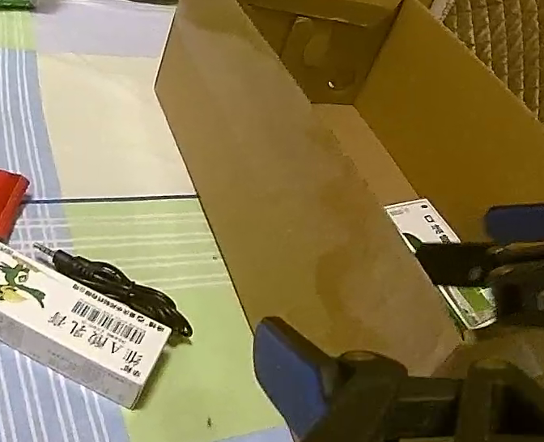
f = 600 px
Quick one: depth of the surface at (386, 34)?
=> The depth is 0.519 m.
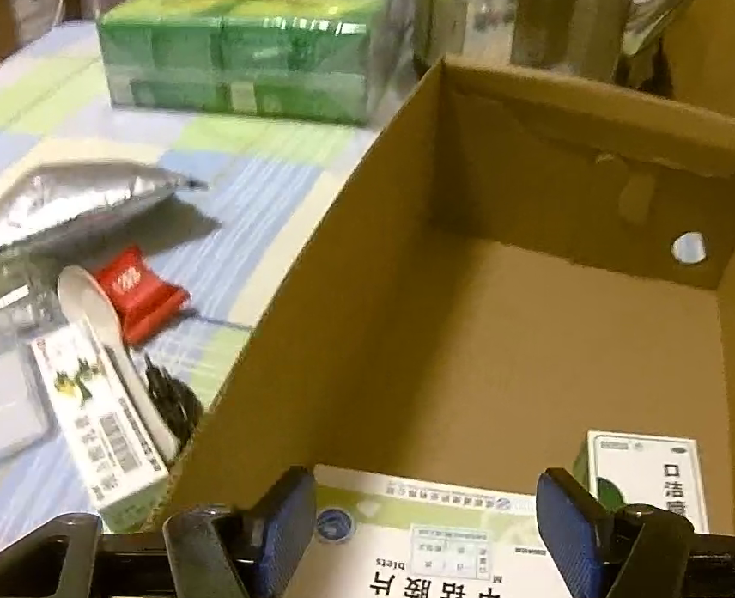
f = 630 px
Quick one: depth of the surface at (416, 516)?
=> The depth is 0.249 m.
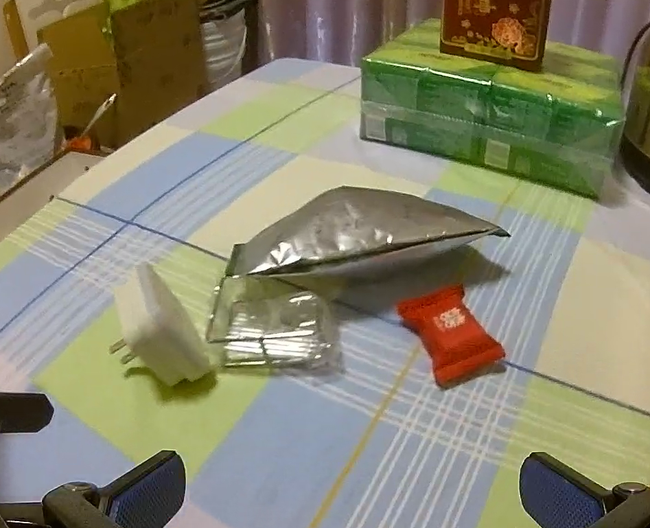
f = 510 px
Quick one: depth of the surface at (476, 268)?
=> The depth is 0.370 m.
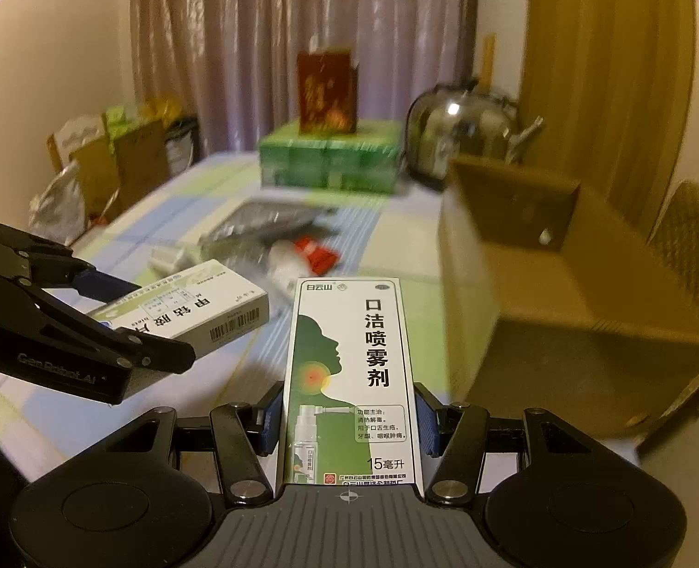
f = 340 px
Quick one: depth of the surface at (579, 233)?
=> The depth is 0.402 m.
